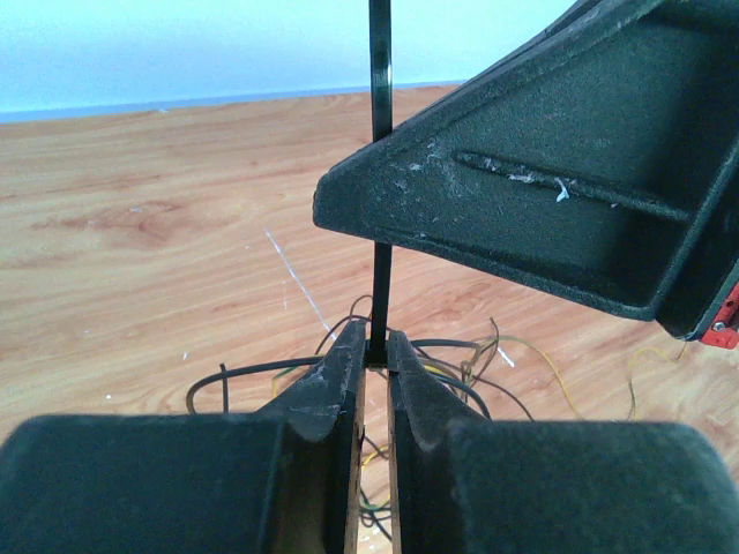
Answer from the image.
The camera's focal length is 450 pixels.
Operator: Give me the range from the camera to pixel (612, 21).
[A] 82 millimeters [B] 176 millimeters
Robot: A
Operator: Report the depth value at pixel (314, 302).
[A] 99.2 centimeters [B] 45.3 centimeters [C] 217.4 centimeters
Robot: B
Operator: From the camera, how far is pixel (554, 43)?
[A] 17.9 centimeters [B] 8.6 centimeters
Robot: B
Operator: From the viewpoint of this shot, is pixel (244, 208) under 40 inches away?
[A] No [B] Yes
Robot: B
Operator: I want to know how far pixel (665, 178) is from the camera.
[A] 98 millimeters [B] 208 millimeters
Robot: A
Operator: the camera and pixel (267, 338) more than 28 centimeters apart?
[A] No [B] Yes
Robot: B
